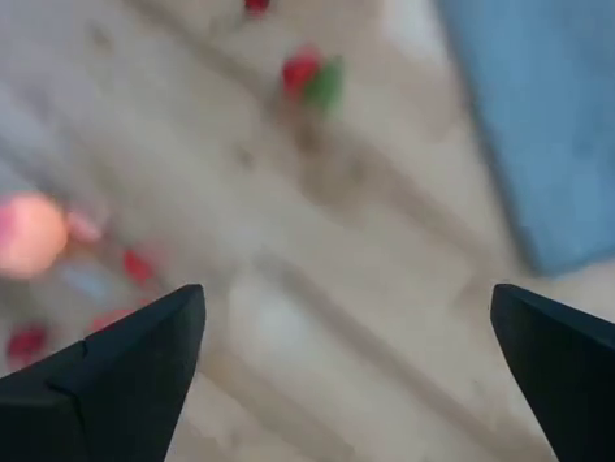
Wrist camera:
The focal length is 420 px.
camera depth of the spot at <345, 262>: 30.5 centimeters
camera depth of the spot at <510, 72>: 29.5 centimeters
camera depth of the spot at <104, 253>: 31.5 centimeters
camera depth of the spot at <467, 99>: 30.4 centimeters
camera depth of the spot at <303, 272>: 30.6 centimeters
